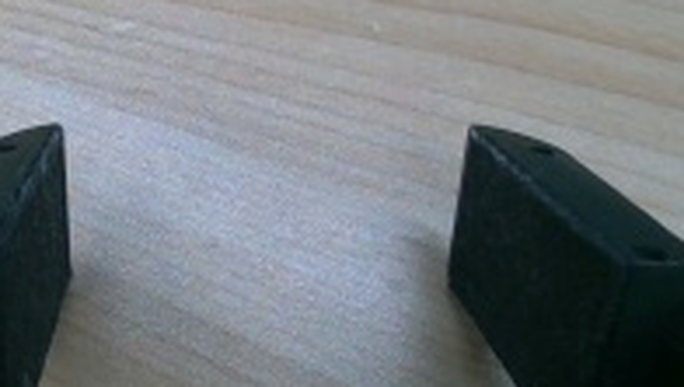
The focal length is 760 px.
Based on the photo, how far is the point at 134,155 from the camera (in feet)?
0.373

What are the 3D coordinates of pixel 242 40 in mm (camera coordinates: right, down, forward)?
(-17, -26, 126)

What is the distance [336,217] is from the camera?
11.4 centimetres

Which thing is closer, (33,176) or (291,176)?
(33,176)

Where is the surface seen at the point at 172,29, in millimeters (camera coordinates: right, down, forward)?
(-29, -28, 126)

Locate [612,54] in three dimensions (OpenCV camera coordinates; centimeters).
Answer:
(4.4, -2.3, 13.4)

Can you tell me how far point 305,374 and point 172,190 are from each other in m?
0.033

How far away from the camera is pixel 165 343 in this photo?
101 mm

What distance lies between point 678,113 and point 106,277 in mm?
92

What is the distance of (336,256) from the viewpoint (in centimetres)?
11.1

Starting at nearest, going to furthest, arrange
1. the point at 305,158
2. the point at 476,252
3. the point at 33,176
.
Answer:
the point at 33,176 < the point at 476,252 < the point at 305,158

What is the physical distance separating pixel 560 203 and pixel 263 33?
0.065 m

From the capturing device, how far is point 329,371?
0.338 ft

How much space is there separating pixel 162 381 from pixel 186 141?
37 mm

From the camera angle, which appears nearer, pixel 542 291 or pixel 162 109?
pixel 542 291

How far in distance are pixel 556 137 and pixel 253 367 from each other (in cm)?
5.9

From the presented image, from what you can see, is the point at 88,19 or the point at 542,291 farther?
the point at 88,19

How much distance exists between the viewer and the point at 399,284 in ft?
0.362

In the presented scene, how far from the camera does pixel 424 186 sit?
0.387 feet

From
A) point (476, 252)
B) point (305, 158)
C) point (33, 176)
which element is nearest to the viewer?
point (33, 176)

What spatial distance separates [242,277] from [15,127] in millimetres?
44

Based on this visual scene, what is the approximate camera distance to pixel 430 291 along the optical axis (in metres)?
0.111

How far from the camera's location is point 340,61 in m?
0.127
